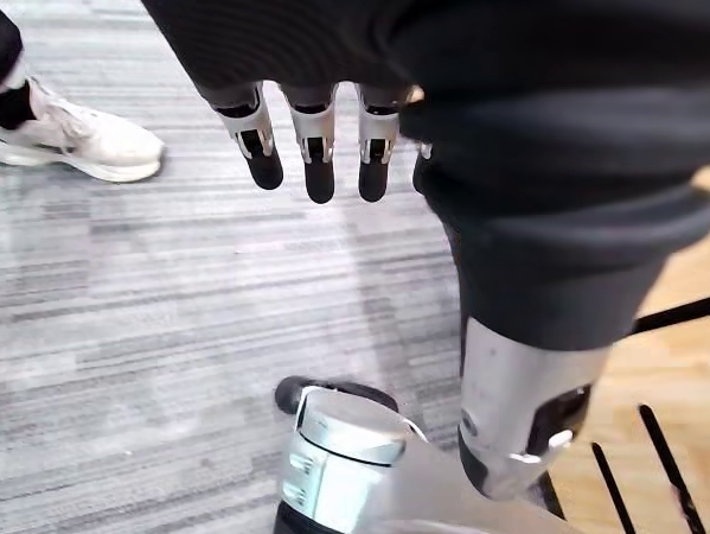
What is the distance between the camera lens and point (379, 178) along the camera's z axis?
0.180m

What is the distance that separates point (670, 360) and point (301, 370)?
49.3 centimetres

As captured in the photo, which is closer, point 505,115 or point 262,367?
point 505,115

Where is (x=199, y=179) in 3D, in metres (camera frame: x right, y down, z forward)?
(-0.305, -0.171, 0.718)

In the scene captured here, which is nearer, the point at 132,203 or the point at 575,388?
the point at 575,388

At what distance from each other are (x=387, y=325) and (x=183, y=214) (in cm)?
43.8

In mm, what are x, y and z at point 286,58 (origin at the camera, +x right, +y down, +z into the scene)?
(-15, -46, 82)

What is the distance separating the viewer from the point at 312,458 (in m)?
0.230

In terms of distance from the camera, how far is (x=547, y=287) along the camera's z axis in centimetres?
6.1

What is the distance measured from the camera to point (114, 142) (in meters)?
0.648

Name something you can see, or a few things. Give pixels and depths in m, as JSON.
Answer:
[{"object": "floor", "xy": [146, 296], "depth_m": 0.599}]

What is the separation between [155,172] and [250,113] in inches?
26.58

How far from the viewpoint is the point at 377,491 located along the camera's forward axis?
0.204 m

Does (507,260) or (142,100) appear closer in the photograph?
(507,260)

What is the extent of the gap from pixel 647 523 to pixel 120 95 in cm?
110.6

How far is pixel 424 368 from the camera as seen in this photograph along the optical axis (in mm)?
671

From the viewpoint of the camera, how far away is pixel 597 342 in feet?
0.213

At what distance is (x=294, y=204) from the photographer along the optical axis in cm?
74.7
